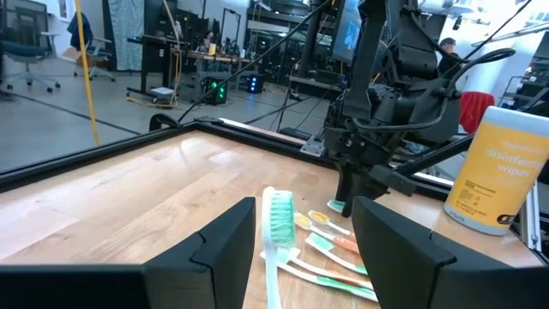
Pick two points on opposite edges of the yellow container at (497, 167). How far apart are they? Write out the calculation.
True span ~ 20.8 cm
Edges: (475, 229), (525, 113)
Span in pixels = sqrt((525 - 475)**2 + (229 - 113)**2) = 126 px
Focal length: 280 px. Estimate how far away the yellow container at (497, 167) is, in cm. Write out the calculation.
Depth = focal length * true span / span in pixels = 280 * 20.8 / 126 = 46.2 cm
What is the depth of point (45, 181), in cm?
37.6
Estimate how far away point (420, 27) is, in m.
0.43
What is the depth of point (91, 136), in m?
2.72
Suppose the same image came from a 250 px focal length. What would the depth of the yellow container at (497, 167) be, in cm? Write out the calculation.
Depth = focal length * true span / span in pixels = 250 * 20.8 / 126 = 41.3 cm
